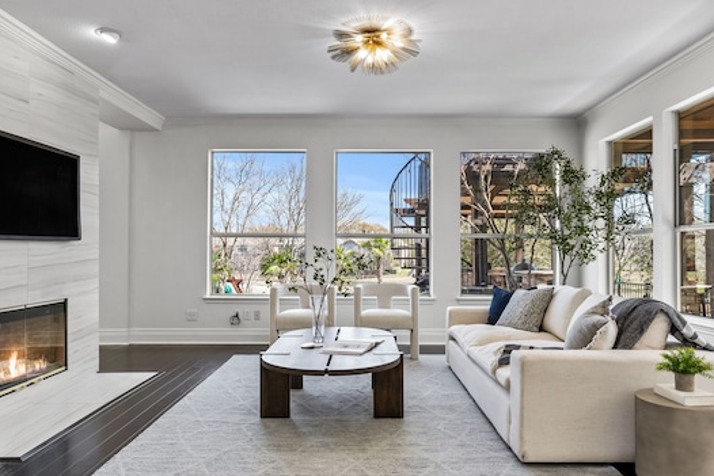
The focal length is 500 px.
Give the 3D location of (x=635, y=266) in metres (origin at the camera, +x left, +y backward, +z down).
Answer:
(-2.76, -4.79, 0.28)

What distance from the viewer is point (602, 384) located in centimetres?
237

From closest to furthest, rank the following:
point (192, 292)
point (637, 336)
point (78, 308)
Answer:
point (637, 336) < point (78, 308) < point (192, 292)

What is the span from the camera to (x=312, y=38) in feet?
12.3

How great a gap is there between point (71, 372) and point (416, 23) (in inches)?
153

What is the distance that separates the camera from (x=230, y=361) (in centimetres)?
490

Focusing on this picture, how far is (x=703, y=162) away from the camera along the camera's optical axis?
3872mm

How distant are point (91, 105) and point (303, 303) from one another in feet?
9.12

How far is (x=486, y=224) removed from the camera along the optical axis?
235 inches

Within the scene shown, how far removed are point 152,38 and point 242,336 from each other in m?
3.42

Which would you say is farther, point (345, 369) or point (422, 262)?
point (422, 262)

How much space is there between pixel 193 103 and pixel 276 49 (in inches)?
72.4

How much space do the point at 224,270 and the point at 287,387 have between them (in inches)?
125

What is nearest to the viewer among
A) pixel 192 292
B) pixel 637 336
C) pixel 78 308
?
pixel 637 336

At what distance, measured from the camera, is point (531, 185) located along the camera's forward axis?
5.81 metres

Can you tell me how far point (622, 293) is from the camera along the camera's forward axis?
5.02 m

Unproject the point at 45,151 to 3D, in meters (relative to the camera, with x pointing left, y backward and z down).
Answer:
(2.35, -3.89, -0.65)

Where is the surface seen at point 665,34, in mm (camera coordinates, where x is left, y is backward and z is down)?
(-2255, -3585, -1484)

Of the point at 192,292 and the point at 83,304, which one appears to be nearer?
the point at 83,304

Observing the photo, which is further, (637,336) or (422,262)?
(422,262)

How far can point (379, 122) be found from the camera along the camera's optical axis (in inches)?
235

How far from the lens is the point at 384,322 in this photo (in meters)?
4.98

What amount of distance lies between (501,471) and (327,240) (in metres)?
3.91
